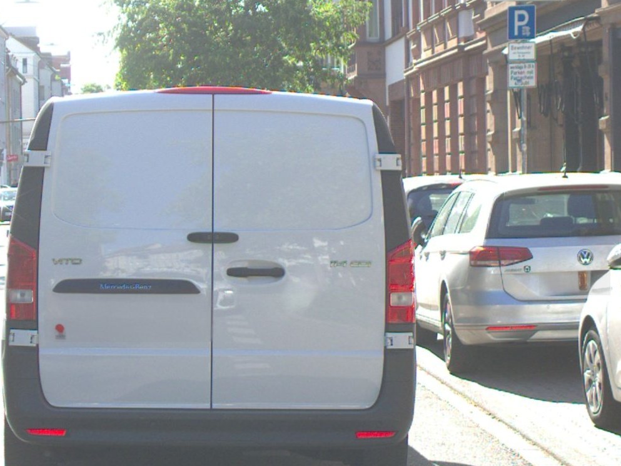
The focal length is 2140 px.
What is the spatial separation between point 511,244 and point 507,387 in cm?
102

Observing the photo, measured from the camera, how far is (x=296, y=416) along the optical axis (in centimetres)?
918

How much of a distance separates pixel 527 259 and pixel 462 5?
3212 centimetres

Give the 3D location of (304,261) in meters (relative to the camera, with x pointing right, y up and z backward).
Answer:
(-0.03, -0.12, -9.20)

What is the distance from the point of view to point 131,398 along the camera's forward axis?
30.1 feet

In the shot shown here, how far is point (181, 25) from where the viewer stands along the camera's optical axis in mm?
46840

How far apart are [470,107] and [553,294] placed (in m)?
31.5

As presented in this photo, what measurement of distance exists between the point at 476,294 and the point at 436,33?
119 feet

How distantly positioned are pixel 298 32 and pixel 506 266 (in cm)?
3158

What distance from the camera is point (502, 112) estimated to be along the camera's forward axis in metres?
43.8

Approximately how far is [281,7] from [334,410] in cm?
3790

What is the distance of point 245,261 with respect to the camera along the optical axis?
361 inches

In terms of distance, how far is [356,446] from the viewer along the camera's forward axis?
30.1 ft

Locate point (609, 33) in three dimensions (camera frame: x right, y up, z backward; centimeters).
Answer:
(457, 303, -3303)

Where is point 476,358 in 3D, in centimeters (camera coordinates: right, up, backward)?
(123, -93, -1604)

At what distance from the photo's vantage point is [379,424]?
9174 mm

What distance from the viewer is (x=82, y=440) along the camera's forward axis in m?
9.20

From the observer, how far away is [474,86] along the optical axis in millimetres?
46627
